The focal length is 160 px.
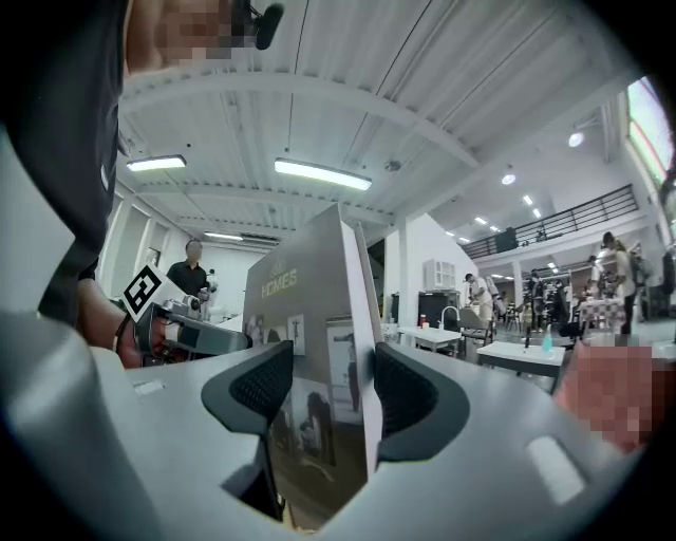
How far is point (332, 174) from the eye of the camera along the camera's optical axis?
66.37 inches

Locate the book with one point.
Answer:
(313,316)

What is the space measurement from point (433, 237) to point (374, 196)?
248.4cm

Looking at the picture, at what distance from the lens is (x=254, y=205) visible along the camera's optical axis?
298.5cm

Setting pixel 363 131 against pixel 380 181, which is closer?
pixel 363 131

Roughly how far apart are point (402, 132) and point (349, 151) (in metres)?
0.656

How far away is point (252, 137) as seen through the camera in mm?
1434

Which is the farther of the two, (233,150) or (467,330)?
(467,330)

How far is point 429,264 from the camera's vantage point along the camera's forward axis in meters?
3.631

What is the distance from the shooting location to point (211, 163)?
5.669 ft

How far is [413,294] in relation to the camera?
243.0 centimetres

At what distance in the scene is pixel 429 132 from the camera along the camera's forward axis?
1.109m

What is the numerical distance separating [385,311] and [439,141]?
3.080 metres

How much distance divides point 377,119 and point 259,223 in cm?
358.7

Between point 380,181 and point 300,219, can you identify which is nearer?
point 380,181

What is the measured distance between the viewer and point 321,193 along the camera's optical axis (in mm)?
2601

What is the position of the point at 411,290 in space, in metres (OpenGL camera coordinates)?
(1.219, -0.397, -2.431)

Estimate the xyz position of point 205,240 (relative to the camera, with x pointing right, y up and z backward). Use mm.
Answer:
(-4153, 801, -4195)
